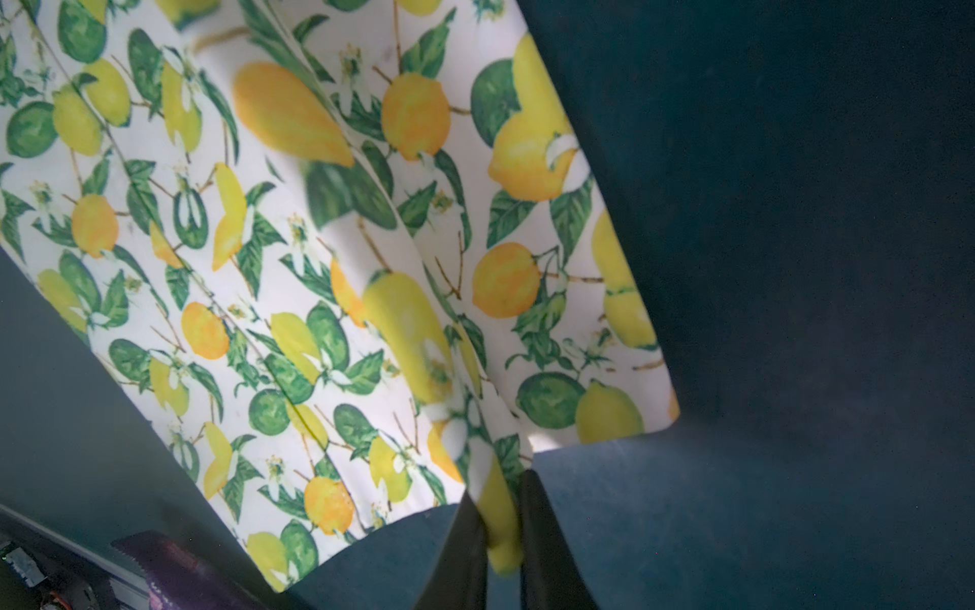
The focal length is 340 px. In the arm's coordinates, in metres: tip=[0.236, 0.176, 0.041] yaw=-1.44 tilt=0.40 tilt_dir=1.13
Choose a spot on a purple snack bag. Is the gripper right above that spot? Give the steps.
Purple snack bag: pixel (184, 581)
Going straight down, the gripper lands at: (518, 435)
Gap right in the picture ≈ -0.196 m
Gap up in the picture ≈ -0.127 m
Picture right, in the arm's axes = (cos(yaw), sin(yaw)) = (cos(-1.44), sin(-1.44)) = (0.130, -0.991)
Picture up, in the arm's axes = (-sin(yaw), cos(yaw)) = (0.991, 0.130)
Move = gap right * picture right + gap up * picture up = -0.196 * (0.130, -0.991) + (-0.127) * (0.991, 0.130) = (-0.151, 0.178) m
New position = tip + move = (0.236, 0.176) + (-0.151, 0.178) = (0.085, 0.354) m
Distance to move = sqrt((-0.151)^2 + 0.178^2) = 0.233 m
Lined up (within 0.02 m)? 0.233 >= 0.02, so no
